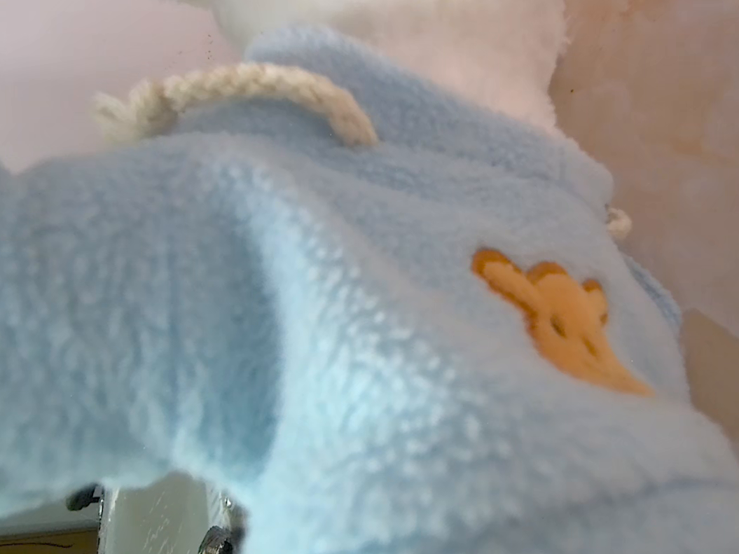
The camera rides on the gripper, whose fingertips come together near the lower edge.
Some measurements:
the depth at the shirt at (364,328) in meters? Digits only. 0.049
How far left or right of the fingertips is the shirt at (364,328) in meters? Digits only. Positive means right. -0.007
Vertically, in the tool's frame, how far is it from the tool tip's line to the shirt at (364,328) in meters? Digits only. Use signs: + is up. +0.059
